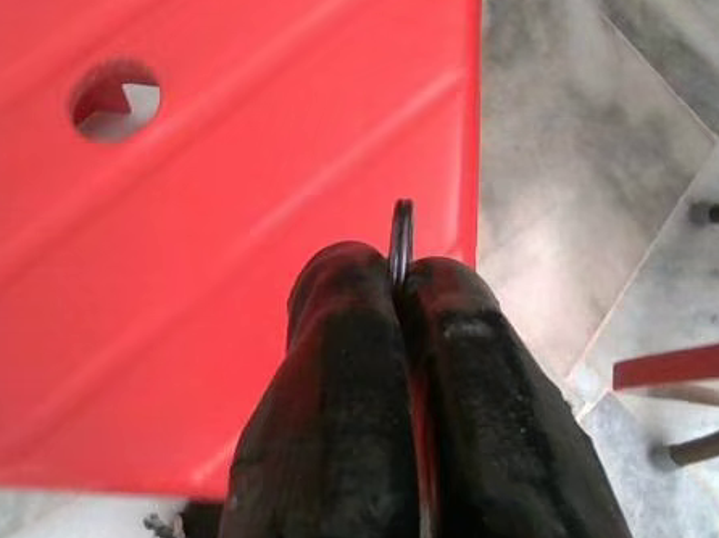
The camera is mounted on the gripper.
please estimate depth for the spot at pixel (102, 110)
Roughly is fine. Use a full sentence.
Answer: Relative to the camera, the spot at pixel (102, 110) sits at a depth of 22 cm.
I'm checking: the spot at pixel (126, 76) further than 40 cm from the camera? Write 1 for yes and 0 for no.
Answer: 0
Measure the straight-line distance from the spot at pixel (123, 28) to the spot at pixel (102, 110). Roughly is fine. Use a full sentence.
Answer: distance from the spot at pixel (123, 28) to the spot at pixel (102, 110) is roughly 3 cm
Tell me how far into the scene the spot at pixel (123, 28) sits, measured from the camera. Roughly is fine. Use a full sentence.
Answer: Seen from the camera, the spot at pixel (123, 28) lies at a depth of 23 cm.
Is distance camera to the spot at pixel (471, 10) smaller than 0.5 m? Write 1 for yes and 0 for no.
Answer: 1
